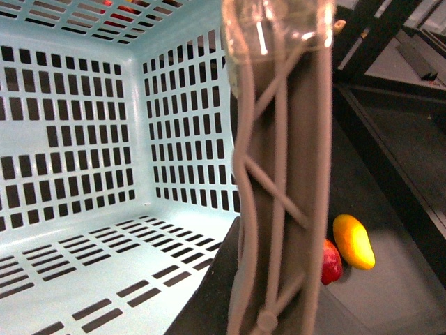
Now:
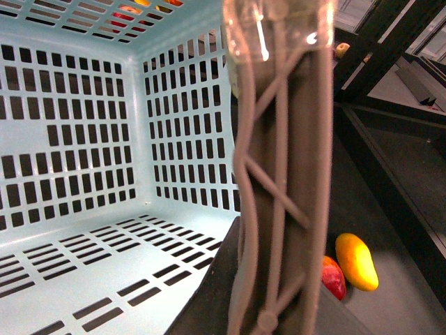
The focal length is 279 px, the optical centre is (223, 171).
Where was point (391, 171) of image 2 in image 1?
[389, 151]
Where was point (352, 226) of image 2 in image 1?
[350, 207]
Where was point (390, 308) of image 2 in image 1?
[387, 286]
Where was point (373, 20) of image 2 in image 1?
out of view
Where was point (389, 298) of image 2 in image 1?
[387, 276]
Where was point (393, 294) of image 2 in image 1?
[390, 272]
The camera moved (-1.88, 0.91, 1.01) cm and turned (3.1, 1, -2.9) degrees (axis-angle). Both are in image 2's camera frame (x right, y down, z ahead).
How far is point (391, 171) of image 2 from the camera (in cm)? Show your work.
Same point in image 1: (389, 151)
Lens distortion: small
Corrected for the turn = (389, 151) rotated by (-3.1, -1, 2.9) degrees = (383, 174)
Parallax in x = 383 − 391 = -8 px, too small to triangulate
Estimated depth ≈ 81.1 cm
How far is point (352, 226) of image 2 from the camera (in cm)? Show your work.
Same point in image 1: (350, 207)
Lens distortion: small
Corrected for the turn = (350, 207) rotated by (-3.1, -1, 2.9) degrees = (343, 228)
Parallax in x = 343 − 352 = -9 px, too small to triangulate
Estimated depth ≈ 69.6 cm
